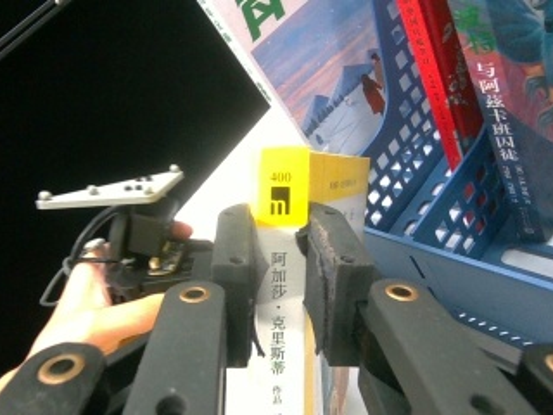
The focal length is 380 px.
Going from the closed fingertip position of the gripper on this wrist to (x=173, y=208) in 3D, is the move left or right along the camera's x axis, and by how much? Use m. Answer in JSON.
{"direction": "left", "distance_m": 0.070}

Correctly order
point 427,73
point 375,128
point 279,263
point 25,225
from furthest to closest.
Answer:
point 25,225 → point 375,128 → point 427,73 → point 279,263

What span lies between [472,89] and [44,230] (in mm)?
1290

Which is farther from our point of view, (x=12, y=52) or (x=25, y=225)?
(x=25, y=225)

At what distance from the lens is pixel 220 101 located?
4.954 ft

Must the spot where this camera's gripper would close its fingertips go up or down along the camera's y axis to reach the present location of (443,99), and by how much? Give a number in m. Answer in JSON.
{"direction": "up", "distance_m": 0.071}

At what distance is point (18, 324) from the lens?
1.187 m

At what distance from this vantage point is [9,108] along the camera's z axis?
103.8 centimetres

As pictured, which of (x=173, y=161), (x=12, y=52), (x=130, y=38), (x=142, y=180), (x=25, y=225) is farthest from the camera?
(x=173, y=161)

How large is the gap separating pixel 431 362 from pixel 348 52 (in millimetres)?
343

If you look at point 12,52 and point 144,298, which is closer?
point 144,298

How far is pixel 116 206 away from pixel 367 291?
0.194 m

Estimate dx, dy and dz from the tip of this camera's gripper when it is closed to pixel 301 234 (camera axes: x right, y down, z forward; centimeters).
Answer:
(0.8, 0.0, -0.8)

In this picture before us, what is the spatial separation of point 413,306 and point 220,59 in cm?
154.8

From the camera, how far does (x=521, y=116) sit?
21.9 centimetres

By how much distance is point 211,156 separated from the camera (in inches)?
60.44

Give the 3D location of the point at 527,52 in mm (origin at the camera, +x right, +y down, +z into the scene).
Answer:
(131, -81, 208)

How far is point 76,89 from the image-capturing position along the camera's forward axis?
3.776ft

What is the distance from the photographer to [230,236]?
0.292 ft

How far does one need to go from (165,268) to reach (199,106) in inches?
51.48

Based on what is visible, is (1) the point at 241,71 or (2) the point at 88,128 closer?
(2) the point at 88,128

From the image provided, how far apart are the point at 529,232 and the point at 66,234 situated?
129.9 cm

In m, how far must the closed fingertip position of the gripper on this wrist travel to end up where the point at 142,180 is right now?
0.158

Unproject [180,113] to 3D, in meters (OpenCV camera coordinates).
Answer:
(-0.367, -0.359, 1.407)

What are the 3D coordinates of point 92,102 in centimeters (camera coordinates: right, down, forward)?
(-60.9, -34.6, 119.0)

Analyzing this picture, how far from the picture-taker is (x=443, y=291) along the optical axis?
0.253 metres

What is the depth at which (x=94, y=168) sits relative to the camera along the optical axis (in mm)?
1234
